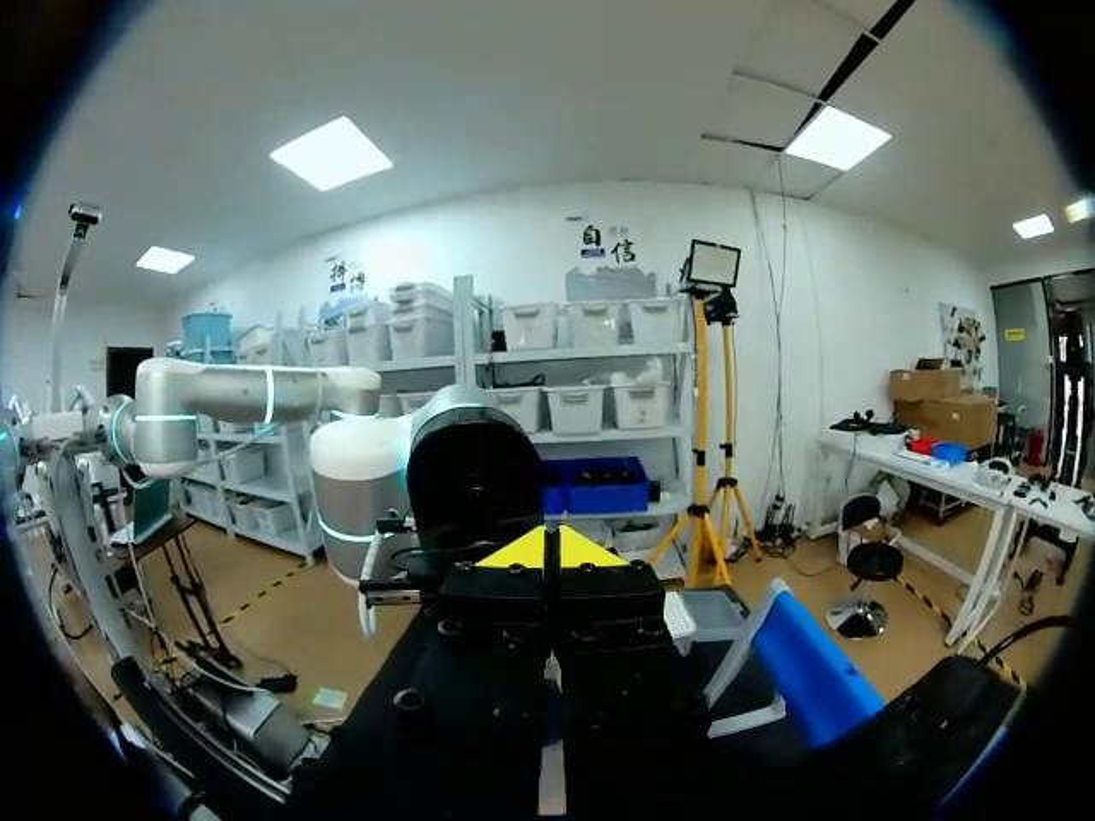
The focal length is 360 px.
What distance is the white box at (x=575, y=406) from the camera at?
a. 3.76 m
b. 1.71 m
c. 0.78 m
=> b.
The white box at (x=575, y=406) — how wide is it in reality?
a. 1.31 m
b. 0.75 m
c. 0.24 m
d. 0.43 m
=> c.
